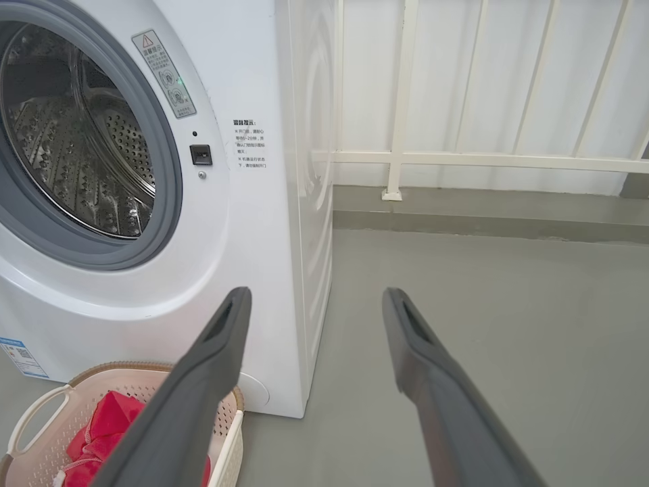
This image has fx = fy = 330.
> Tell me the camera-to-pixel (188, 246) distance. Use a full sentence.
Relative to the camera, pixel (188, 246) sits at a depth of 16 inches.
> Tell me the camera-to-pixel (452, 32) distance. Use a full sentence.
Relative to the camera, pixel (452, 32) sits at a depth of 39 inches.
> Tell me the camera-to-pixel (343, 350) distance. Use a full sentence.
Relative to the camera, pixel (343, 350) sits at a depth of 27 inches.
